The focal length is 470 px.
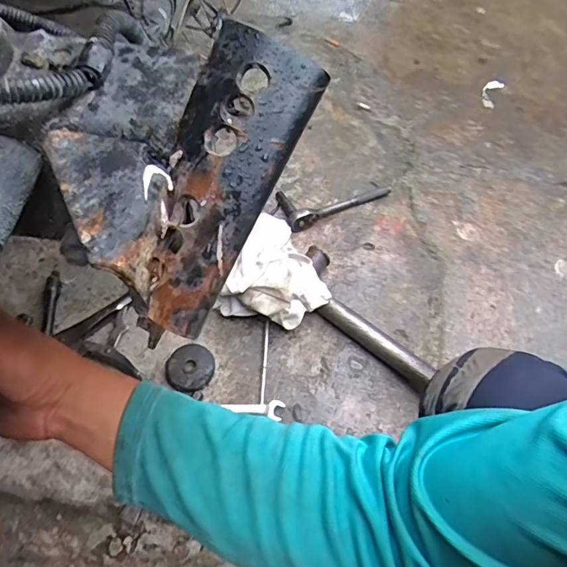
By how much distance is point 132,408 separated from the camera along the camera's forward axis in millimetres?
352

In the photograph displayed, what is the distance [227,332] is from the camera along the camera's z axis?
2.290 ft

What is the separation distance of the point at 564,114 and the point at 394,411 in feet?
2.929

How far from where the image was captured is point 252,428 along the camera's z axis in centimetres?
35.0

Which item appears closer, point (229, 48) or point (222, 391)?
point (229, 48)

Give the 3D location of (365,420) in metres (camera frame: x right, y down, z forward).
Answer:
(0.111, 0.185, 0.653)

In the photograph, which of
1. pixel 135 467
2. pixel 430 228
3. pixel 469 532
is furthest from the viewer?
pixel 430 228

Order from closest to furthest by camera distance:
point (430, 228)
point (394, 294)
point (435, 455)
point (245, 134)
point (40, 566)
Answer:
point (245, 134) → point (435, 455) → point (40, 566) → point (394, 294) → point (430, 228)

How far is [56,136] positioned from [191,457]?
0.745 ft

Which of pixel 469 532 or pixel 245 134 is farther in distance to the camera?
pixel 469 532

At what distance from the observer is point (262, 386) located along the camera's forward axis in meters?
0.667

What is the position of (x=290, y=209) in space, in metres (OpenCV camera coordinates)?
(0.013, -0.126, 0.797)

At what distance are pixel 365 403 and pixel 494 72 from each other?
0.895 meters

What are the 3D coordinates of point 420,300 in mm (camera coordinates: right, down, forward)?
(216, 25, 742)

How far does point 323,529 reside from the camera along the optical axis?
318 mm

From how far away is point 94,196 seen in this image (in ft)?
0.669

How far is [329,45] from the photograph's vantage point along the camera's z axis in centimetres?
99.7

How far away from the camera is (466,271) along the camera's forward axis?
2.668 ft

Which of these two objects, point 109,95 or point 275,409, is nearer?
point 109,95

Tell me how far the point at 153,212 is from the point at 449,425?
0.231 m

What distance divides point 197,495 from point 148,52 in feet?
0.913

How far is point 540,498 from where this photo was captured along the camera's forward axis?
9.73 inches

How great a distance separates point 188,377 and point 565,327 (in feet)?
2.019
